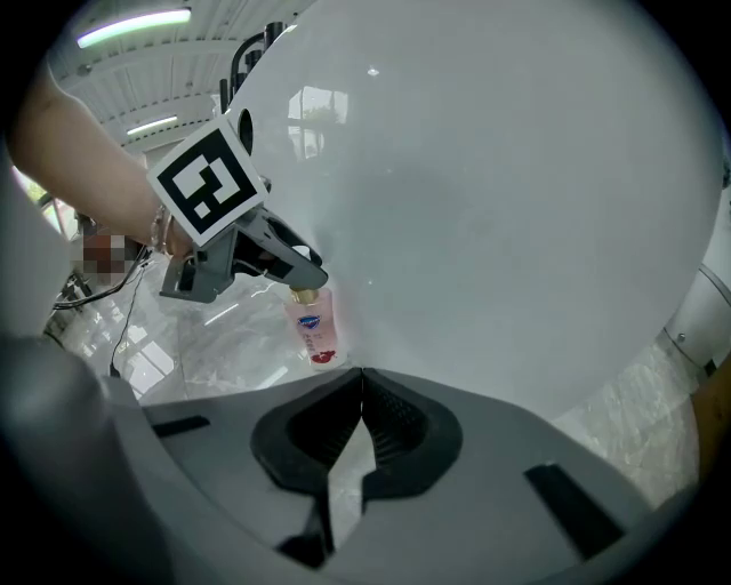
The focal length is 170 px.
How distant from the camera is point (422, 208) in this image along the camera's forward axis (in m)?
0.129

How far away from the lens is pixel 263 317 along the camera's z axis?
1.525 feet

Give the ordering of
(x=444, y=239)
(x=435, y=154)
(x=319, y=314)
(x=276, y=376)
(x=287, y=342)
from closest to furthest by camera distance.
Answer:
(x=435, y=154)
(x=444, y=239)
(x=319, y=314)
(x=276, y=376)
(x=287, y=342)

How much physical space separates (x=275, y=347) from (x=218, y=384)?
0.163 metres

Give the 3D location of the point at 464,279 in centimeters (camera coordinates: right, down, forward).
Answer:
(8.1, -0.5, 13.1)

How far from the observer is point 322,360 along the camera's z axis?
0.312m

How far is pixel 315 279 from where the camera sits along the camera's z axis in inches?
7.43

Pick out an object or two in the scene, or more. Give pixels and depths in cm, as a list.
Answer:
- small pink bottle (315, 328): 25.7 cm

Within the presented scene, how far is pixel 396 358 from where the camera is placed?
245 millimetres

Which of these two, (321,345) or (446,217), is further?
(321,345)

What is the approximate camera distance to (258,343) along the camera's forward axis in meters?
0.390

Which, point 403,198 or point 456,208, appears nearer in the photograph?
point 456,208

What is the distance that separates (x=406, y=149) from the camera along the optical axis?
11.1 cm

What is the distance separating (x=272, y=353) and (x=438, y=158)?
463mm

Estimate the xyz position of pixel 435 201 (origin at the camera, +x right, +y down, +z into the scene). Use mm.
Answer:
(53, -64, 119)

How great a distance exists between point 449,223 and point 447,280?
0.162 ft

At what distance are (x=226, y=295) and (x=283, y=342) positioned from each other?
14.82 inches

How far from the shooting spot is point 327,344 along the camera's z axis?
28.9 centimetres
